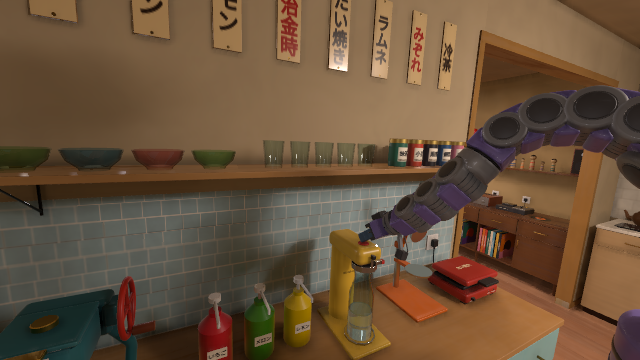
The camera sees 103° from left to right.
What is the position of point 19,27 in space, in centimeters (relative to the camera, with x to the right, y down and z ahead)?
(-71.0, -36.0, 60.3)

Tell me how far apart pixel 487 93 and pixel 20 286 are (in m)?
4.56

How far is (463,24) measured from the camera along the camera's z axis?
1.25 m

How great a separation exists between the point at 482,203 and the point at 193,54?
11.999 ft

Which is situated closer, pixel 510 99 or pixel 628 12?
pixel 628 12

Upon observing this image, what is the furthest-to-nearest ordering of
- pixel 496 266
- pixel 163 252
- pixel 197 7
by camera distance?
pixel 496 266, pixel 163 252, pixel 197 7

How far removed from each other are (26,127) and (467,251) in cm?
436.3

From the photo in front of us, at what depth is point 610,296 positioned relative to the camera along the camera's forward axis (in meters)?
2.23

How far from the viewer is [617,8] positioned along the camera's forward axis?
1.64m

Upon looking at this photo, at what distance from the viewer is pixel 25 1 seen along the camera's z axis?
0.60 meters

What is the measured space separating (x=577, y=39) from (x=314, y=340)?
250.4cm

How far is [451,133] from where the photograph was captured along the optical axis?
1.33 meters

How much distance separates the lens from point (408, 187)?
4.108 ft

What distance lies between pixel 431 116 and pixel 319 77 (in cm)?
62.4

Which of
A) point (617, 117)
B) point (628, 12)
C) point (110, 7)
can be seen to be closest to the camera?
point (617, 117)

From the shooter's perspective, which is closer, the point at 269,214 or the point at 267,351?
the point at 267,351

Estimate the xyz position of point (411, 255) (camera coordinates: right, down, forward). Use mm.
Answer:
(480, 396, 1339)

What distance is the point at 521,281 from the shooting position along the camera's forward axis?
9.618ft

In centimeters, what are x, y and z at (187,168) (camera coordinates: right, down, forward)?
(-37.2, -3.2, 71.6)

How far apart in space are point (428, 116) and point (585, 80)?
5.725 ft

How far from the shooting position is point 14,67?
609 millimetres

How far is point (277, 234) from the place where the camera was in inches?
38.56

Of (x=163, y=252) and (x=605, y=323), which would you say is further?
(x=605, y=323)
